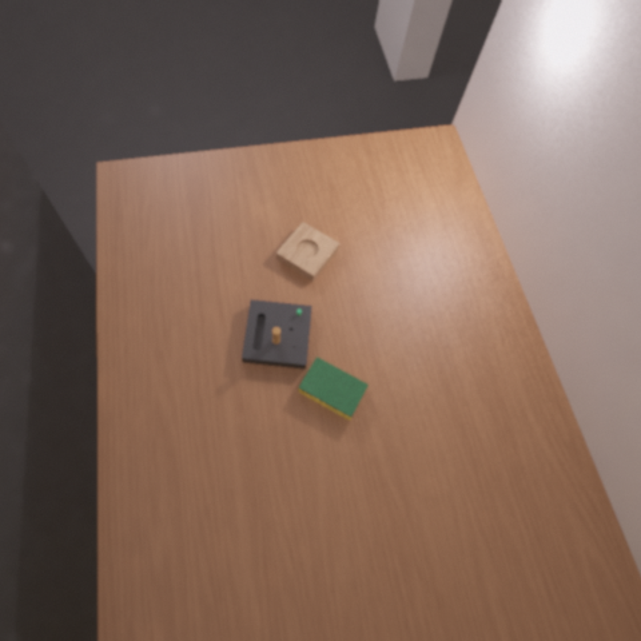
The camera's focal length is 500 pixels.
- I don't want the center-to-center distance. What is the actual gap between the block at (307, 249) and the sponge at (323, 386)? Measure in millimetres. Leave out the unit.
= 179
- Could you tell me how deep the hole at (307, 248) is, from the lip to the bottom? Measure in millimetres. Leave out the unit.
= 8
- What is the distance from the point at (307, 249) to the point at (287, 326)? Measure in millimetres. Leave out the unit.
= 192
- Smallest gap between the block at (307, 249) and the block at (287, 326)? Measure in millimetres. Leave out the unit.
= 69
